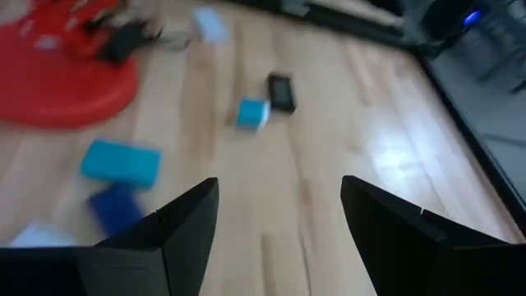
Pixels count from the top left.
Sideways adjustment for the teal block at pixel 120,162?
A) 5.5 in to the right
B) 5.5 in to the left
B
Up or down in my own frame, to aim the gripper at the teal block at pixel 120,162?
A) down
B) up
A
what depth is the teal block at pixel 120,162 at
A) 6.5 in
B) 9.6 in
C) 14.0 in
B
